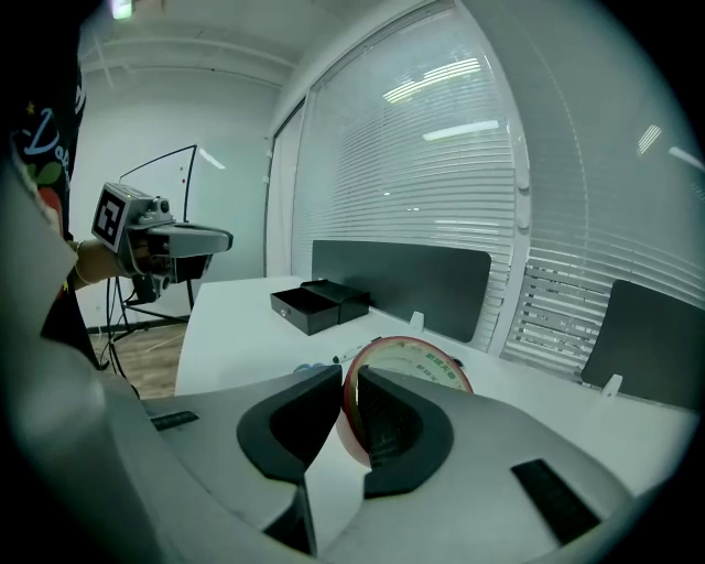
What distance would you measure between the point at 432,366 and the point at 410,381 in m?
0.06

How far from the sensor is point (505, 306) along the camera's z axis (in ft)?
1.04

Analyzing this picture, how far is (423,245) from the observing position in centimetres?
44.0

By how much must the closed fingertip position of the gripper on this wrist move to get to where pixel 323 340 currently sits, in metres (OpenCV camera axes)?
(-0.066, 0.100, 0.291)

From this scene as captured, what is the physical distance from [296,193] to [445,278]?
1.13 m

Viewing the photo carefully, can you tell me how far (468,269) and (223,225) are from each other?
2208 millimetres

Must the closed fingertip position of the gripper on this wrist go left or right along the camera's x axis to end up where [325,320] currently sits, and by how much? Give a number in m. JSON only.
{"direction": "left", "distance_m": 0.068}

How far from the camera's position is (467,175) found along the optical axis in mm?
356

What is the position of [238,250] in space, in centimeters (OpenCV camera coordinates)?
(-133.4, -34.0, 171.0)

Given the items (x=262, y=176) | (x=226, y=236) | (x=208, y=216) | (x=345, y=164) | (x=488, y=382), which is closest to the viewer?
(x=226, y=236)

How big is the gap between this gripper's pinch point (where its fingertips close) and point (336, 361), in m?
0.24

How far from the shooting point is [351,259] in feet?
2.17

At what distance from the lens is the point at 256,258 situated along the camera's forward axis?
1.83 metres

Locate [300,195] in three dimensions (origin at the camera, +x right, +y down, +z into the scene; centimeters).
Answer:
(-36.7, -59.0, 106.3)

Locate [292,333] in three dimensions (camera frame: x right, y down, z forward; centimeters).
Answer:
(-16.0, 14.2, 41.6)

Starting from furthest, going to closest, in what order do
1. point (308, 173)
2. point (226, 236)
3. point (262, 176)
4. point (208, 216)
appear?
point (262, 176), point (208, 216), point (308, 173), point (226, 236)

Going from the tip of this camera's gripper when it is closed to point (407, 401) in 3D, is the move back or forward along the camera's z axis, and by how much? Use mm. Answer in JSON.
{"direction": "back", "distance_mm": 46}

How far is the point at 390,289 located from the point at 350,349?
261 millimetres

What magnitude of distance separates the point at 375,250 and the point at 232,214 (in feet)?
6.18

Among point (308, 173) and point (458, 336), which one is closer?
point (458, 336)

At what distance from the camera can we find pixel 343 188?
0.74 meters

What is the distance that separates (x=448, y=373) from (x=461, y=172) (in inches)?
19.86

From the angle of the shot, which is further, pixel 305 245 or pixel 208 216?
pixel 208 216

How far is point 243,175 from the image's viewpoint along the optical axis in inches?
60.69

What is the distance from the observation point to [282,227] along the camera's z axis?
1.89 meters

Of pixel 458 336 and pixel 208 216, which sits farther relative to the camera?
pixel 208 216

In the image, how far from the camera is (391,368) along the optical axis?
0.13 m
